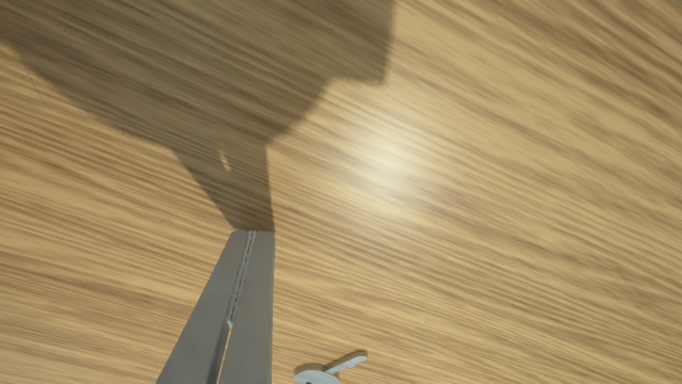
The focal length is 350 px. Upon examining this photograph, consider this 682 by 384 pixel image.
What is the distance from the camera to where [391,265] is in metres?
0.148

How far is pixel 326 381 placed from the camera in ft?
0.734

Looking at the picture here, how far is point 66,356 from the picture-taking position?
0.771ft

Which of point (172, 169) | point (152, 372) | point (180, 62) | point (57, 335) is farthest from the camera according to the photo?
point (152, 372)

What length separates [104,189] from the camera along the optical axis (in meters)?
0.130

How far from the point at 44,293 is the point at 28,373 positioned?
137 mm

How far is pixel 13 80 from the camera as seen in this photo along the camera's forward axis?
0.339 ft

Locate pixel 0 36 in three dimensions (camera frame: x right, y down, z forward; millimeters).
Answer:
(-92, -42, 95)

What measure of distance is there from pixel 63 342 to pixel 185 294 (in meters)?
0.116

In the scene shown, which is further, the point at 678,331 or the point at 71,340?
the point at 71,340

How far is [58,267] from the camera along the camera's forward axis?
166 millimetres

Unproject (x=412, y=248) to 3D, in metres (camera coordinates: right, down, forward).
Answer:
(0.029, 0.022, 0.140)

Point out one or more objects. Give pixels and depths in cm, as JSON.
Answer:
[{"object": "key", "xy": [326, 371], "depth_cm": 21.5}]

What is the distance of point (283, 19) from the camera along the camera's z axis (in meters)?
0.087

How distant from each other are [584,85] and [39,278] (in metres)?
0.238

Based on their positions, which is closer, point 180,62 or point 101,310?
point 180,62

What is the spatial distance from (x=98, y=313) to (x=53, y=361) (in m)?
0.095

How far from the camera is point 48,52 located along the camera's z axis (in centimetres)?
9.7
